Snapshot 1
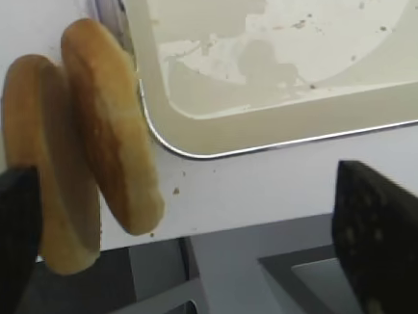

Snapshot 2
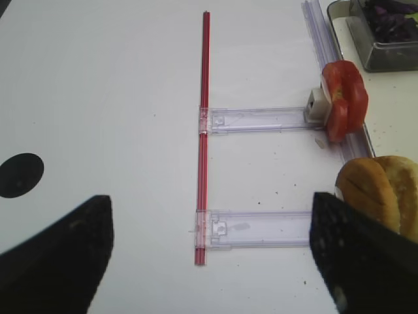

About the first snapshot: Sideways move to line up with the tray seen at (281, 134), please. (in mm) right 46 mm
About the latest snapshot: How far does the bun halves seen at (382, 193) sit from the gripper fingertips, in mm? about 181 mm
